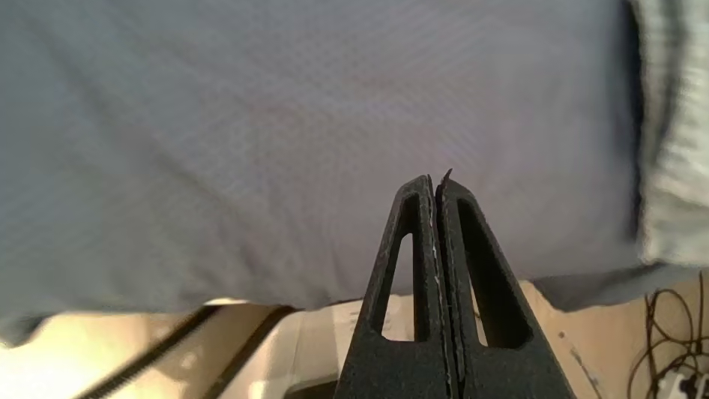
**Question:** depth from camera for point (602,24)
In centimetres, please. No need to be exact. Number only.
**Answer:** 45

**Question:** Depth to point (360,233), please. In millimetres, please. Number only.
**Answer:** 388

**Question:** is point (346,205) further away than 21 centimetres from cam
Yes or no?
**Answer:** yes

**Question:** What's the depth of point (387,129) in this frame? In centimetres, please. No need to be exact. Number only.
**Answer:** 37

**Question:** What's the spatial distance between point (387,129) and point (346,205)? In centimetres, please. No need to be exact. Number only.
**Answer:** 7

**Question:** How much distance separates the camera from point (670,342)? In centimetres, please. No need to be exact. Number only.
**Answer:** 128

